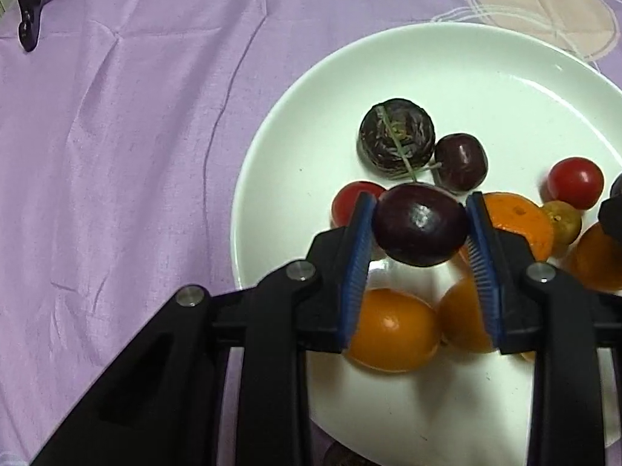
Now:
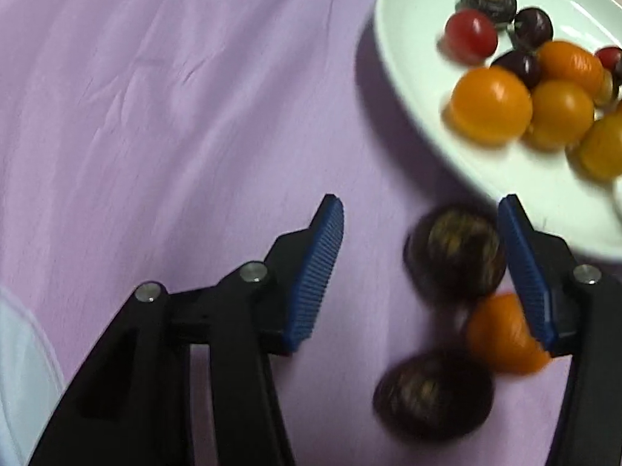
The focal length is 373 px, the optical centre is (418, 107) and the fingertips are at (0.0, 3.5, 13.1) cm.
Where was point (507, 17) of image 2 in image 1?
[422, 157]
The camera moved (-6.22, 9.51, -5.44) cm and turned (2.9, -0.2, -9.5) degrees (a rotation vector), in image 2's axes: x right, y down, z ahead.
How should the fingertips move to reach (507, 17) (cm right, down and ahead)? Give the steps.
In image 1: (422, 157)
Lens distortion: small
Without the rotation = (422, 157) rotated by (-2.9, 0.2, 9.5) degrees = (413, 176)
Shift in y = 176 − 17 = 159 px
Pixels from centre = 176 − 107 = 69 px
Depth = (focal length × move down − pixels from centre × move ahead) / shift = (373 × 9.51 − 69 × (-5.44)) / 159 = (3547.23 − (-375.36)) / 159 = 3922.59 / 159 = 24.7 cm
Right of the camera ≈ 6.2 cm
Down from the camera ≈ -6.2 cm
From the fingertips = (right, down, depth) − fingertips = (6.2, -6.2, 24.7) − (0.0, 3.5, 13.1) = (6.2, -9.7, 11.6) cm
Between the fingers? no
